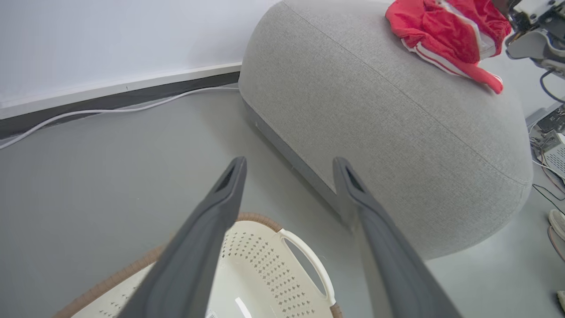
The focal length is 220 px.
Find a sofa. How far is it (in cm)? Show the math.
Position in the image: (375, 110)
Edges: (255, 28), (515, 213)
Span in the image = √((515 - 255)² + (213 - 28)²) = 319 px
Real span ≈ 48.6 cm
Depth = focal length · real span / span in the image = 220 · 48.6 / 319 = 33.5 cm
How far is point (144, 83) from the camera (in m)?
0.455
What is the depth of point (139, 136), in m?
0.425
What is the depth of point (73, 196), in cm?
32.2
